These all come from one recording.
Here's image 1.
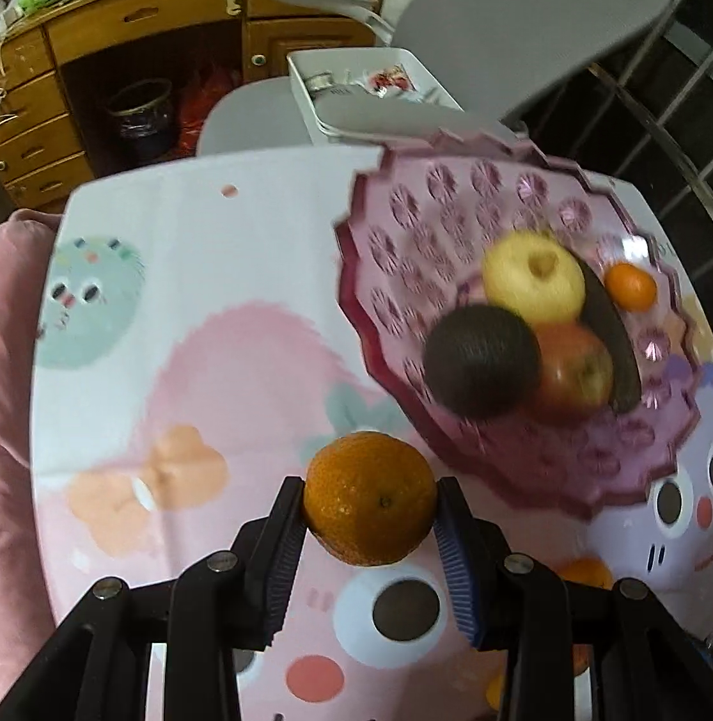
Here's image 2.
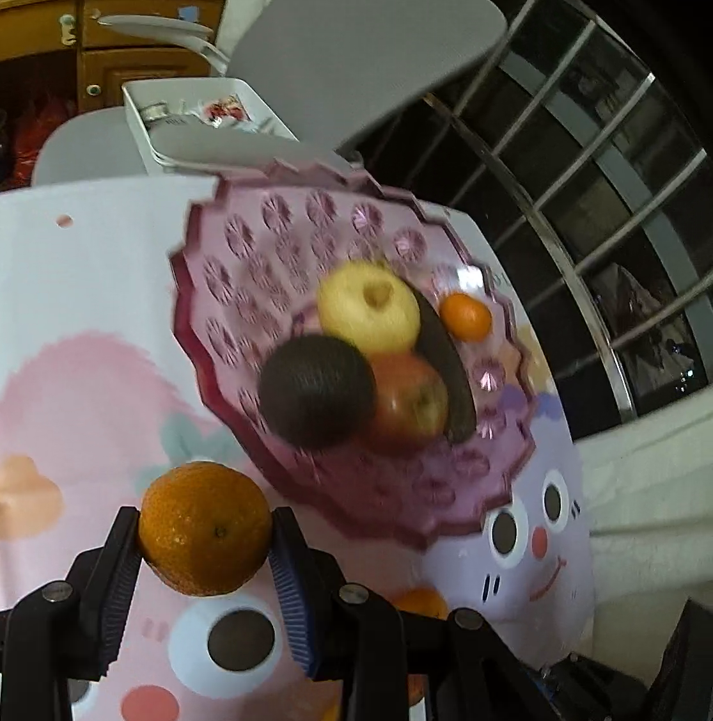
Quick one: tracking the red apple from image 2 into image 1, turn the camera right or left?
right
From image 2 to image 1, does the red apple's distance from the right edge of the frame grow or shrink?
shrink
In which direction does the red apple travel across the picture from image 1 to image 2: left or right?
left
